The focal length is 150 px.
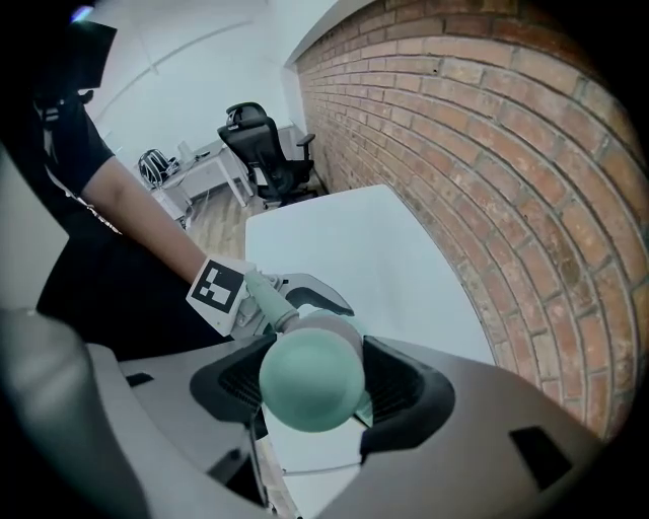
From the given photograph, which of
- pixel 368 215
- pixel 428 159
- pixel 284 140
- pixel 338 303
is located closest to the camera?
pixel 338 303

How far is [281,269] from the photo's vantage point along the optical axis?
0.433 meters

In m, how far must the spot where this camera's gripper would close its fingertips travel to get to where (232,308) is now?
0.107

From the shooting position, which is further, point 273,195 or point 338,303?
point 273,195

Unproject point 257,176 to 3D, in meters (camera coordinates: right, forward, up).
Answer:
(-0.519, 1.116, 0.714)

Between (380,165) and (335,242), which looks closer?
(335,242)

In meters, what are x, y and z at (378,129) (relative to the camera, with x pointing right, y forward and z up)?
(0.236, 0.477, 0.539)

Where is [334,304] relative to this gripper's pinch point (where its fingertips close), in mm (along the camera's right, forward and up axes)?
(26, 95, -3)

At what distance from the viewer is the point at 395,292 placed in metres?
0.366

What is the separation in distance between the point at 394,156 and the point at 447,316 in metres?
0.556

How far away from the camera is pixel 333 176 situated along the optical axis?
128.5 centimetres

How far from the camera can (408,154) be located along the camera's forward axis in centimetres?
40.2

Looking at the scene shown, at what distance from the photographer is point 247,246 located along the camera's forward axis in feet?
1.604

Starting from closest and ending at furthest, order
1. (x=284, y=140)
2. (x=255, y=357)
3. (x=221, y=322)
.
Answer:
(x=255, y=357) < (x=221, y=322) < (x=284, y=140)

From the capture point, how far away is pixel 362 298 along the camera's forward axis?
369 millimetres

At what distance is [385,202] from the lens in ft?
1.737

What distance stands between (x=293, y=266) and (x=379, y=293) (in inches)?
9.67

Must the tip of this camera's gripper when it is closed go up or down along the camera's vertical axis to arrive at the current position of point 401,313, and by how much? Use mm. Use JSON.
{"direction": "down", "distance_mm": 70}

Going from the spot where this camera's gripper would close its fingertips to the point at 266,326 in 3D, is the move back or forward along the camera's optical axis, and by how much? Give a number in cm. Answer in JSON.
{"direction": "forward", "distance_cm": 7.4}

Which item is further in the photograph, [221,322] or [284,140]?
[284,140]

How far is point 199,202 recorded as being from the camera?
2.077 metres

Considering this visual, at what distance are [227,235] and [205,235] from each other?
38.6 cm

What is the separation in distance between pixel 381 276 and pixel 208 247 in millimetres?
1864

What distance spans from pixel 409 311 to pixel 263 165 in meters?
1.274

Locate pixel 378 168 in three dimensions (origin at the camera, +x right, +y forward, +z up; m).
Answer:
(0.261, 0.594, 0.421)

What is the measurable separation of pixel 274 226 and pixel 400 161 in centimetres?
50.9

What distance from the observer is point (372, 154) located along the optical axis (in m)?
0.594
